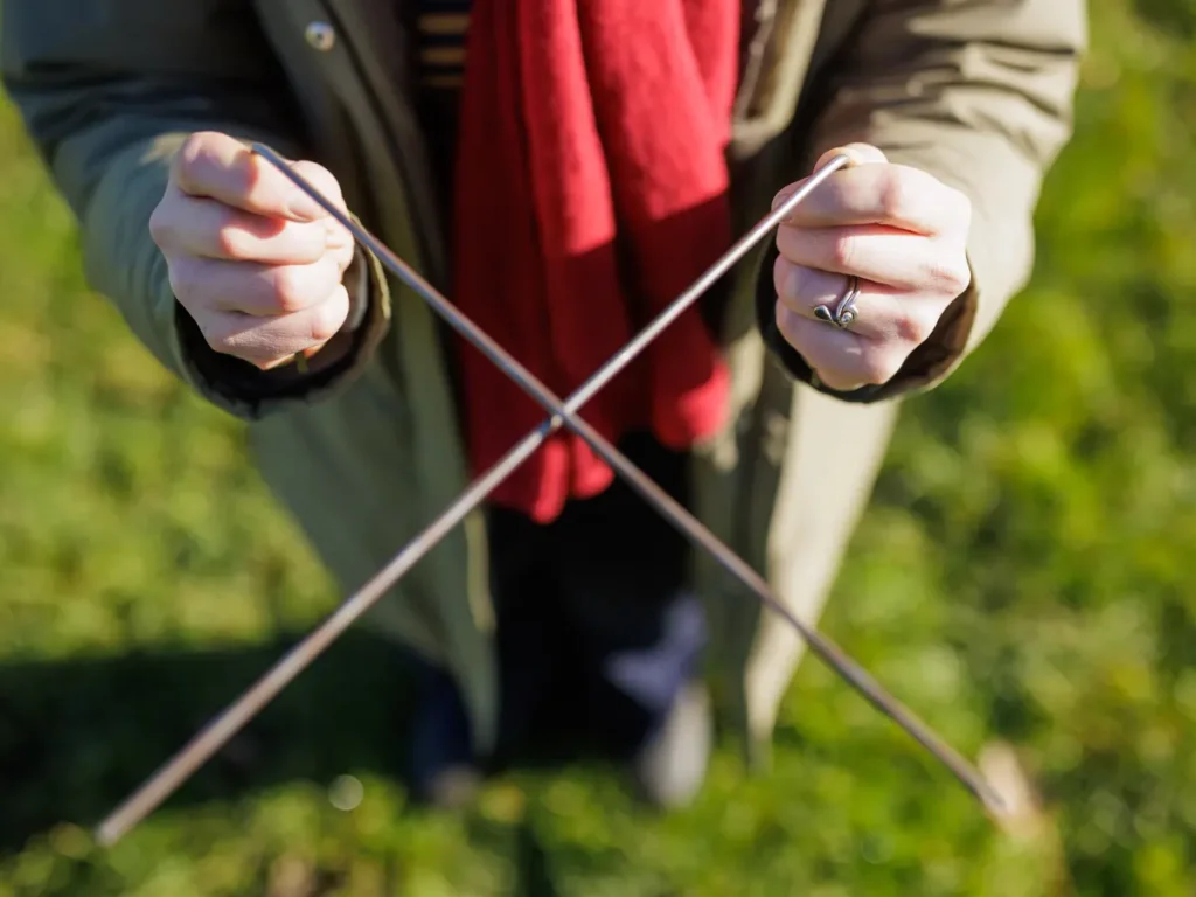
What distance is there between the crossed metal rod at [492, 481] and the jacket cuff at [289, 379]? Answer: Around 152 mm.
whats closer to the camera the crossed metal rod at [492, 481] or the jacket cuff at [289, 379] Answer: The crossed metal rod.
